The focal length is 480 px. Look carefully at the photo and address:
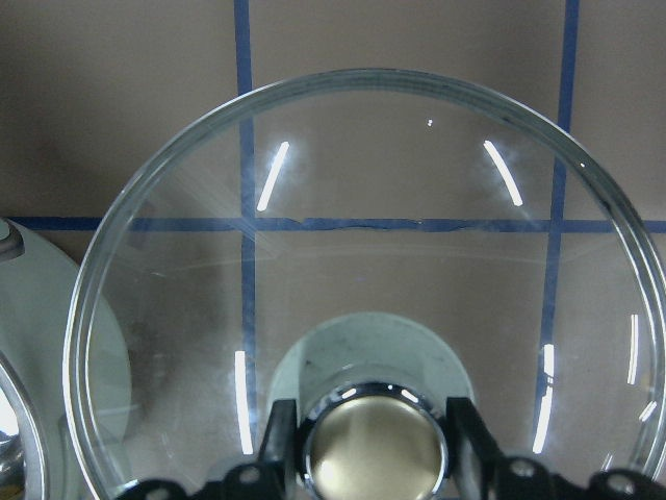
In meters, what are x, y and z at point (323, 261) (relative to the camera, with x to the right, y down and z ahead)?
(-0.009, 0.008, 0.369)

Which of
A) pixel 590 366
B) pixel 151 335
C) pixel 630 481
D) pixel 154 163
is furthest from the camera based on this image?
pixel 590 366

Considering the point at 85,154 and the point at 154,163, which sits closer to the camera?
the point at 154,163

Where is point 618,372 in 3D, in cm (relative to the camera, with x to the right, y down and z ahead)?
(21.0, 8.9, 35.6)

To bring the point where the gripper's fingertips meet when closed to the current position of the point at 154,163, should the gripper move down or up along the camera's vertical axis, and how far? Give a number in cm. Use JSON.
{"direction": "up", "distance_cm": 9.3}

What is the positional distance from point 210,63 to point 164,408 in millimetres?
248

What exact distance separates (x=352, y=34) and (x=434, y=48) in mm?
60

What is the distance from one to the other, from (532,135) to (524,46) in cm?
19.5

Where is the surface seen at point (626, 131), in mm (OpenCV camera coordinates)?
(221, -91, 363)

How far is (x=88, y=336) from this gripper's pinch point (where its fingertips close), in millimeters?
120

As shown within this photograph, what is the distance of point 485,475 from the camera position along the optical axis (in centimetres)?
11.6

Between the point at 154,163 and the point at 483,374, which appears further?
the point at 483,374

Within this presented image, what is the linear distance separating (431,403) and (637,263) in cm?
11.2

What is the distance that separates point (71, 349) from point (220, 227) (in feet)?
0.573

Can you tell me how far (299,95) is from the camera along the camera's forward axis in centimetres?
19.1

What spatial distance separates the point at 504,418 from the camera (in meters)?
0.392

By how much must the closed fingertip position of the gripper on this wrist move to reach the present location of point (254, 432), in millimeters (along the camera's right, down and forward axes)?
(-71, 76, 195)

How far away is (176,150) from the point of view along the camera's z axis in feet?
0.626

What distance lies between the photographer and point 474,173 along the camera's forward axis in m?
0.358

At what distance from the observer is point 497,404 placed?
0.390m

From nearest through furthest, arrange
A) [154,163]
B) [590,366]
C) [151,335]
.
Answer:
1. [154,163]
2. [151,335]
3. [590,366]

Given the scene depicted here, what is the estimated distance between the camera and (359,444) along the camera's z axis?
13.6 centimetres

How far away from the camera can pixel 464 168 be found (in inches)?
14.04

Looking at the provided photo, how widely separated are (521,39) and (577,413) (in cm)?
28.1

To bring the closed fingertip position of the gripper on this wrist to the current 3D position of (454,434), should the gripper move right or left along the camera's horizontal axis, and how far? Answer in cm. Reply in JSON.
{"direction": "right", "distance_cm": 2.3}

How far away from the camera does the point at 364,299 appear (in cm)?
37.3
